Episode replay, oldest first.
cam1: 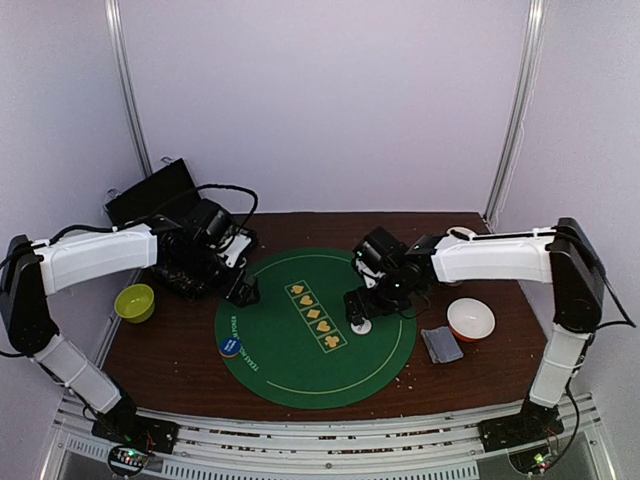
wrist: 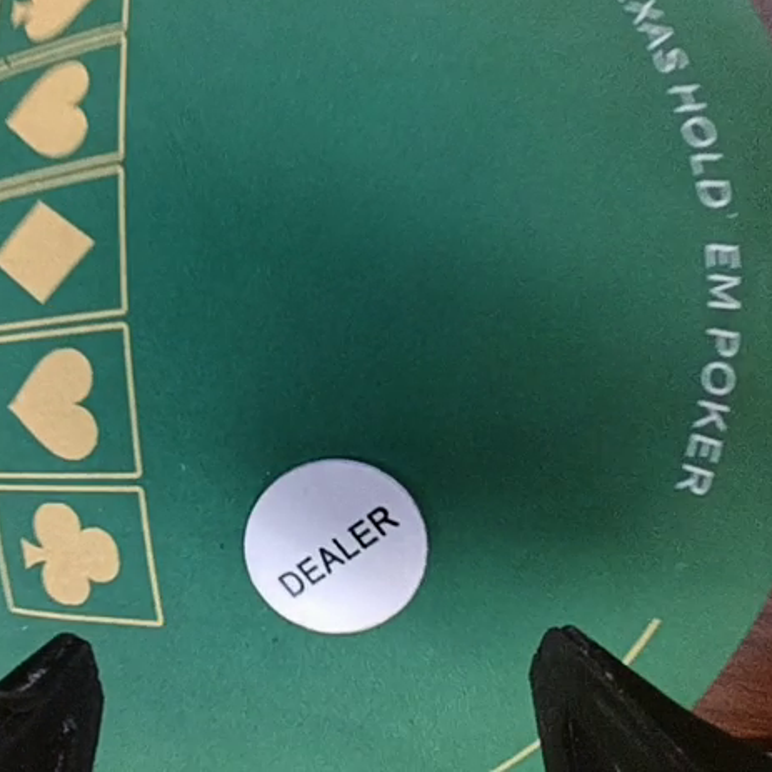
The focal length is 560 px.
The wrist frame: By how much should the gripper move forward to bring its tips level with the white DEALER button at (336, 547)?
Approximately 0.049 m.
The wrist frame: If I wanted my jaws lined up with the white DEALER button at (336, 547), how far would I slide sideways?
Should be 0.005 m right.
